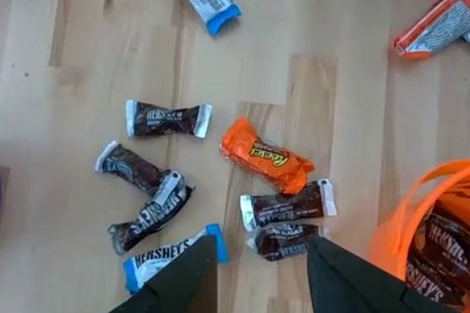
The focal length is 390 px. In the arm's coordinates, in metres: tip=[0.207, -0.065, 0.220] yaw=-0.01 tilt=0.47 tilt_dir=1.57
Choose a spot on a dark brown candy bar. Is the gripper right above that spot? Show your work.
Dark brown candy bar: pixel (154, 120)
Spot straight below the gripper: (243, 240)
Gap right in the image ≈ -0.075 m
Gap up in the image ≈ 0.101 m
Image right, in the arm's axes = (cos(yaw), sin(yaw)) = (cos(-0.01), sin(-0.01)) = (1.000, -0.010)
Image up, in the arm's axes = (-sin(yaw), cos(yaw)) = (0.010, 1.000)
Move = gap right × image right + gap up × image up = -0.075 × (1.000, -0.010) + 0.101 × (0.010, 1.000) = (-0.074, 0.102) m
Target = tip + move = (0.207, -0.065) + (-0.074, 0.102) = (0.133, 0.037) m
Length of the move = √((-0.074)² + 0.102²) = 0.126 m
Lined up (within 0.02 m)? 0.126 ≥ 0.02, so no
